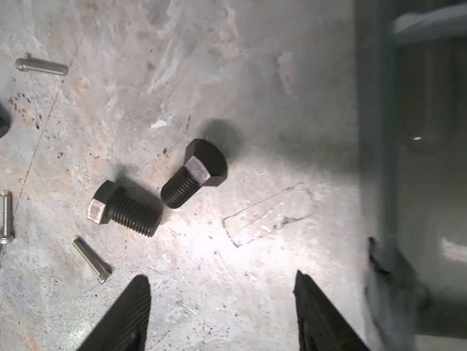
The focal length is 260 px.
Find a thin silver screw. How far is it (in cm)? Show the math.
Position in the image: (7, 234)
Opposite edges: (6, 243), (9, 192)
Span in pixels = sqrt((9 - 6)^2 + (243 - 192)^2) = 51 px
Physical span: about 3.7 cm
Depth = focal length * physical span / span in pixels = 260 * 3.7 / 51 = 18.9 cm
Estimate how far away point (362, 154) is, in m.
0.137
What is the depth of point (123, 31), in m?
0.163
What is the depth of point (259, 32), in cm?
14.4
